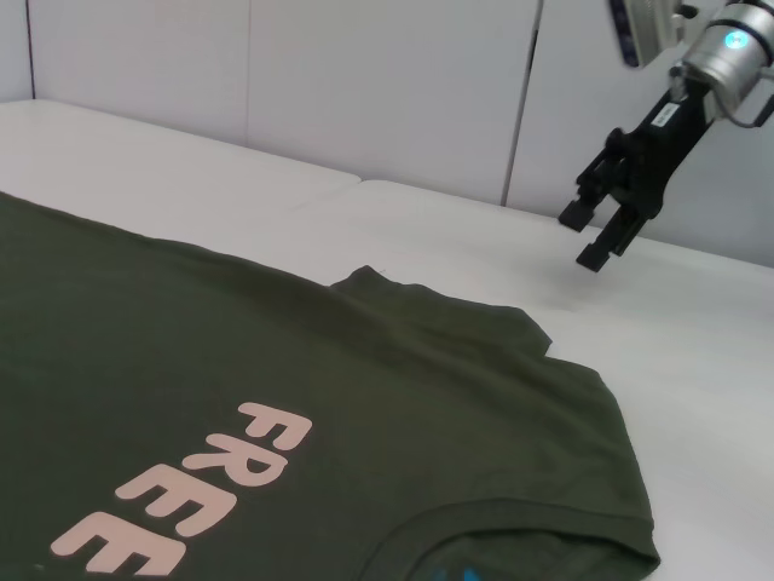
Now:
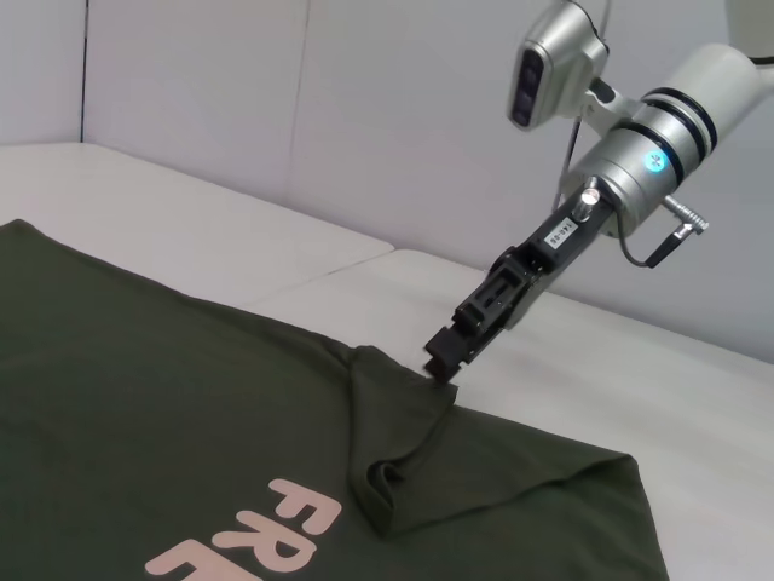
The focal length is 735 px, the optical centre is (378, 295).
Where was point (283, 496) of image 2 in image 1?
[253, 418]
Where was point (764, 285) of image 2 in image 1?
[731, 182]
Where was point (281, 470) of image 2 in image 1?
[251, 395]
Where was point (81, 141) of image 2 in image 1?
[33, 97]
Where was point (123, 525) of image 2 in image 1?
[92, 456]
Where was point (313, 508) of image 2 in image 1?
[284, 427]
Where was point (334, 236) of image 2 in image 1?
[299, 173]
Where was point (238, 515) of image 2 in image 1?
[208, 438]
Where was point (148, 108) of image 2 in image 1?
[97, 57]
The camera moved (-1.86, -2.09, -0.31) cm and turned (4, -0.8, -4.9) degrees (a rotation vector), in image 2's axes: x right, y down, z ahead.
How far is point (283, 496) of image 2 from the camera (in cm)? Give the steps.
In image 1: (253, 418)
Lens distortion: small
Corrected for the turn = (253, 418) rotated by (-4, 0.8, 4.9) degrees = (250, 460)
Disparity in y = 460 − 496 = -36 px
Pixels from centre = 460 − 295 = 165 px
Depth = (focal length × move down − pixels from centre × move ahead) ÷ disparity = (735 × (-2.09) − 165 × (-0.31)) ÷ (-36) = (-1536.15 − (-51.15)) ÷ (-36) = -1485 ÷ (-36) = 41.2 cm
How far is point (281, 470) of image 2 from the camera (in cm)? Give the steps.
In image 1: (251, 395)
Lens distortion: small
Corrected for the turn = (251, 395) rotated by (-4, 0.8, 4.9) degrees = (250, 437)
Disparity in y = 437 − 470 = -33 px
Pixels from centre = 437 − 295 = 142 px
Depth = (focal length × move down − pixels from centre × move ahead) ÷ disparity = (735 × (-2.09) − 142 × (-0.31)) ÷ (-33) = (-1536.15 − (-44.02)) ÷ (-33) = -1492.13 ÷ (-33) = 45.2 cm
